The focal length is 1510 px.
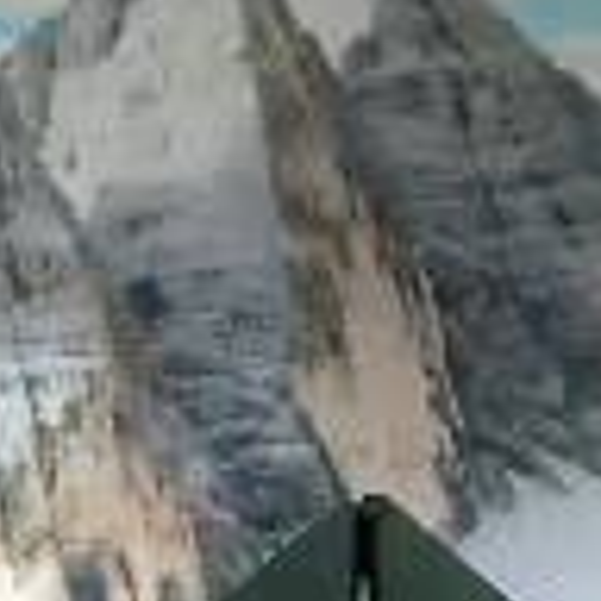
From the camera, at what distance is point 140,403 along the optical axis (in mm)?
819

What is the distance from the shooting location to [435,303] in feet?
2.903

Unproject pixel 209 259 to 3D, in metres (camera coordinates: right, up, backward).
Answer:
(-0.053, 0.024, -0.886)

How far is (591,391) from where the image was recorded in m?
0.857

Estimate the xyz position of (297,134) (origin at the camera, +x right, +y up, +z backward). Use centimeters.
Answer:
(-0.2, 10.6, -95.8)

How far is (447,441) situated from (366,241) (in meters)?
0.146

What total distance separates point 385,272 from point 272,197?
0.087 metres

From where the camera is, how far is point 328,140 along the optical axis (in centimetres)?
95.8

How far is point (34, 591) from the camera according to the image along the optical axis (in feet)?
2.435

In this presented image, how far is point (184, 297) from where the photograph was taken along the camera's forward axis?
86.7cm

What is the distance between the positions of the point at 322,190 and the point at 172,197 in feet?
0.305

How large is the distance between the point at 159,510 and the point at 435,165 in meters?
0.306

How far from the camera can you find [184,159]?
933 millimetres

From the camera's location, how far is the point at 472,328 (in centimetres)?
87.5

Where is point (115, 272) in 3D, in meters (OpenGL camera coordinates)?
(-0.107, 0.016, -0.874)

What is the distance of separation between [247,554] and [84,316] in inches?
6.86

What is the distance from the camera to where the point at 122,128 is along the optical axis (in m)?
0.945

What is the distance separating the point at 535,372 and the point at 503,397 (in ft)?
0.089
